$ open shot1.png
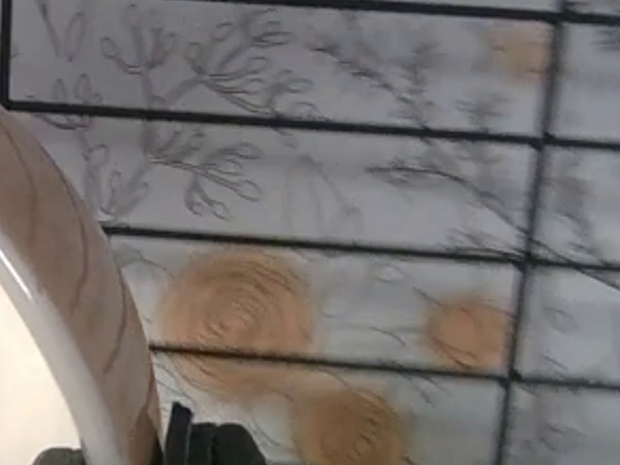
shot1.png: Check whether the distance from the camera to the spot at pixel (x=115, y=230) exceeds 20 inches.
No
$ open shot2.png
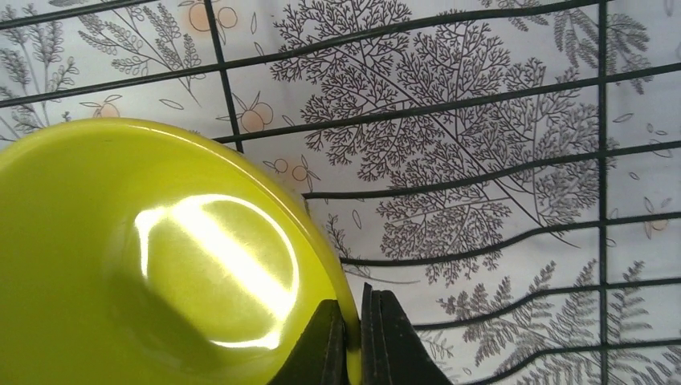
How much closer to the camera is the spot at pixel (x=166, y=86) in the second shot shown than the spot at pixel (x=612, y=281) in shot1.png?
3.4 inches
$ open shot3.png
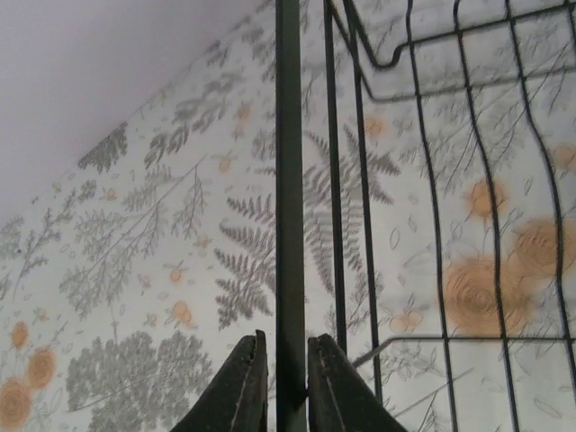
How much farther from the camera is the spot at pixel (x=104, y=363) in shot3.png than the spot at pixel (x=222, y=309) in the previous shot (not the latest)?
6.0 inches
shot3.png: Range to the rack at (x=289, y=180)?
3.8 inches
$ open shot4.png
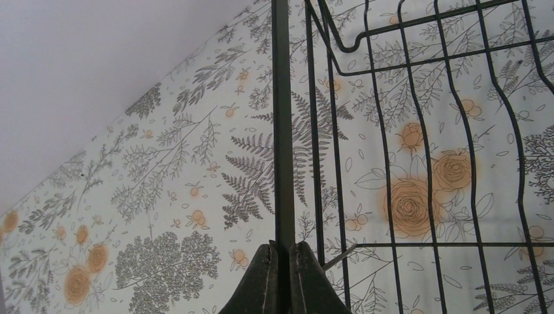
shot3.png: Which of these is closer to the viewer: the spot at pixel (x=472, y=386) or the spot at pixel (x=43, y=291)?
The spot at pixel (x=472, y=386)
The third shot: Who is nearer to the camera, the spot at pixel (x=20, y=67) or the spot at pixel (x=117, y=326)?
The spot at pixel (x=20, y=67)
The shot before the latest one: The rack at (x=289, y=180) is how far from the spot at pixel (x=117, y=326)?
9.9 inches
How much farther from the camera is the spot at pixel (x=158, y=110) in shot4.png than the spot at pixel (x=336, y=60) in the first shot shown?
4.3 inches
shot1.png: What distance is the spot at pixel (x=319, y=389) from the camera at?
9.3 inches
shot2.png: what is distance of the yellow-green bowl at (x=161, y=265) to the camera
5.3 inches
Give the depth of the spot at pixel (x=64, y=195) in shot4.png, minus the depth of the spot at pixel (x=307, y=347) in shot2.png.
11.6 inches
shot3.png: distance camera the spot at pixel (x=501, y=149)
8.8 inches
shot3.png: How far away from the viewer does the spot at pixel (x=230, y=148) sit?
11.3 inches
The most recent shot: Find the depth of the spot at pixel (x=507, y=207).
7.7 inches
